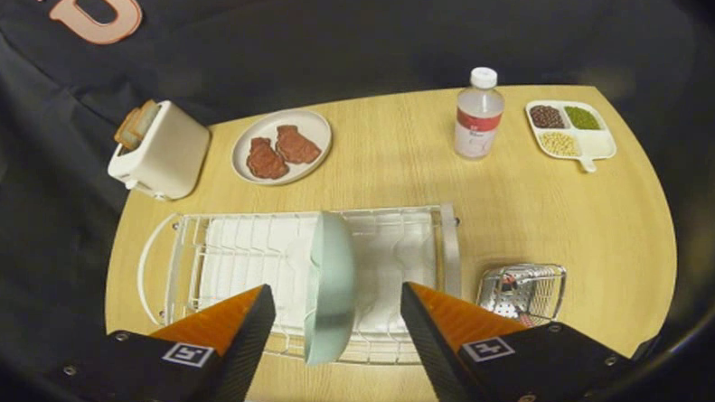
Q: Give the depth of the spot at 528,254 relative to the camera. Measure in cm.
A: 36.3 cm
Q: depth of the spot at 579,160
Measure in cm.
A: 38.0 cm
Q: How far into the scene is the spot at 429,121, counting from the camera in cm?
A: 48.1 cm
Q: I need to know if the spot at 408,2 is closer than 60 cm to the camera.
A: yep
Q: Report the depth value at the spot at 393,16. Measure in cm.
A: 40.7 cm
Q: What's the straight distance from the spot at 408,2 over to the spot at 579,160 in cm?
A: 40.7 cm
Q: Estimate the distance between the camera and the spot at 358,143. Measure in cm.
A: 49.7 cm
